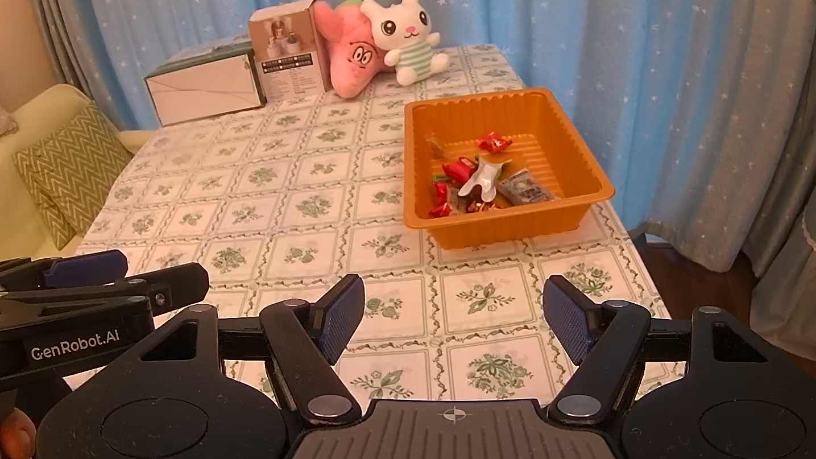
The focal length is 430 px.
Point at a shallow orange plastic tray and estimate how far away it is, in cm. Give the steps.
Pixel: (592, 181)
Endpoints: (404, 180), (593, 154)
Span in pixels = sqrt((593 - 404)**2 + (180 - 154)**2) = 191 px
Real span ~ 21.2 cm
Depth = focal length * real span / span in pixels = 430 * 21.2 / 191 = 47.7 cm
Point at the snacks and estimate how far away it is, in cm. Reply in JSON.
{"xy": [484, 178], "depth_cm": 50.0}
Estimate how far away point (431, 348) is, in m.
0.358
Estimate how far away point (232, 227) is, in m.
0.514
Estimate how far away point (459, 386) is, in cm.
32.6
